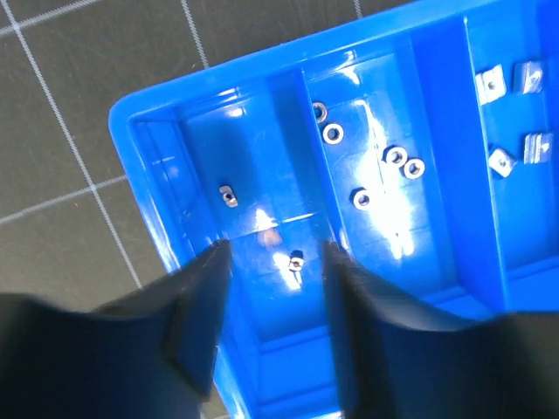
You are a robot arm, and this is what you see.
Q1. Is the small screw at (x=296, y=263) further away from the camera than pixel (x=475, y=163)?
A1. Yes

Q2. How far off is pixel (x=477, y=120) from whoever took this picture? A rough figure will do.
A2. 0.18 metres.

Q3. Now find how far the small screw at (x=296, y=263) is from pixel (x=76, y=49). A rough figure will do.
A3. Somewhere around 0.20 metres.

